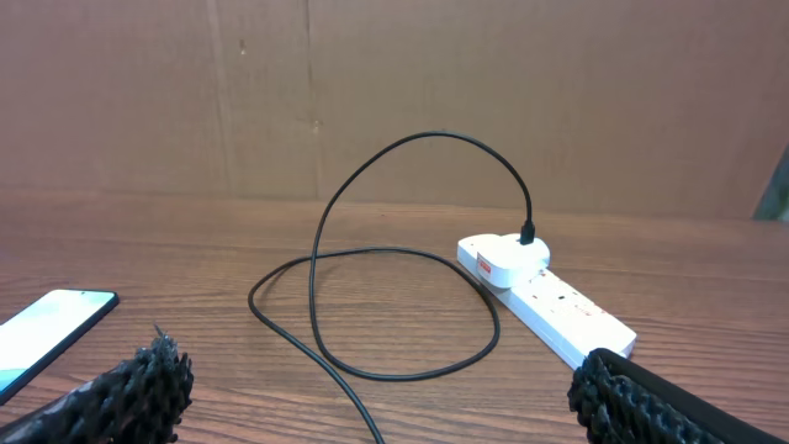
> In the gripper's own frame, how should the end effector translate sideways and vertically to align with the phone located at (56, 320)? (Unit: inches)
left by 12.3 inches, down by 6.5 inches
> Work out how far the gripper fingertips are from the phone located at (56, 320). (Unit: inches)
16.4 inches
